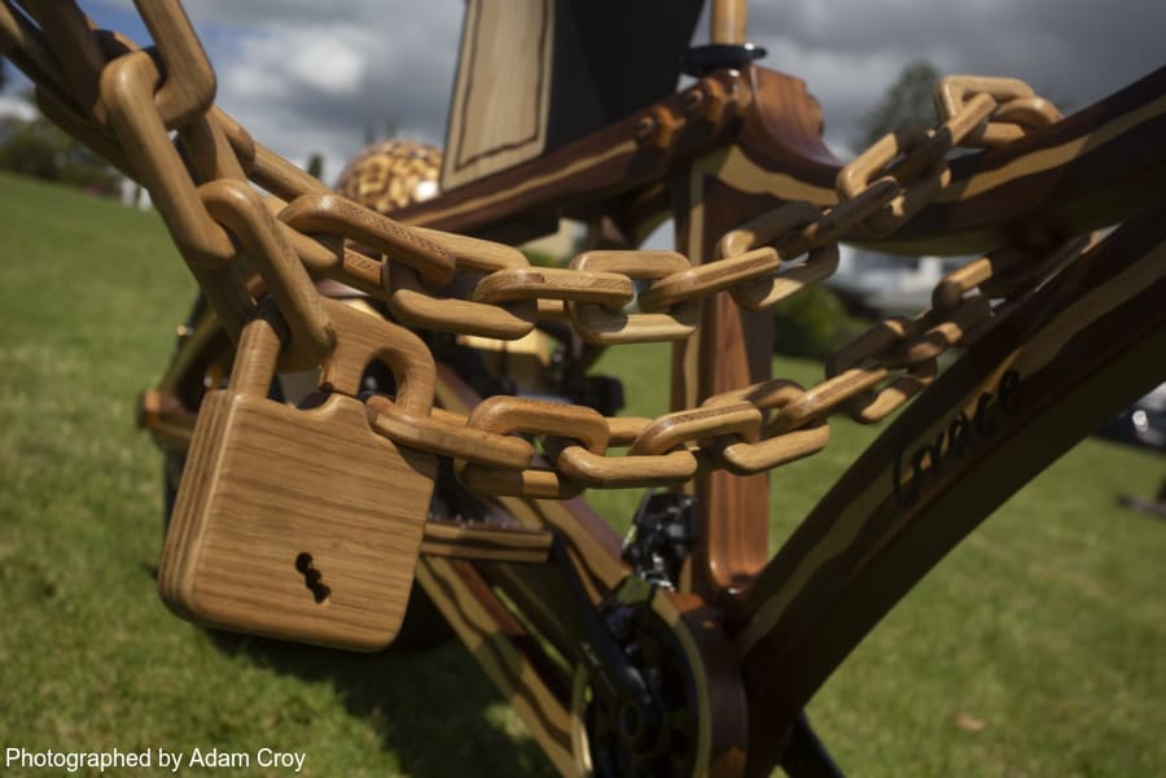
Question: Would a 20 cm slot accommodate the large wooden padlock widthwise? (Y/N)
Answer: Y

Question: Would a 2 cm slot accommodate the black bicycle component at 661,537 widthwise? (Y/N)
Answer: N

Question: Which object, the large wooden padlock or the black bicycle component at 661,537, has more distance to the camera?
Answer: the black bicycle component

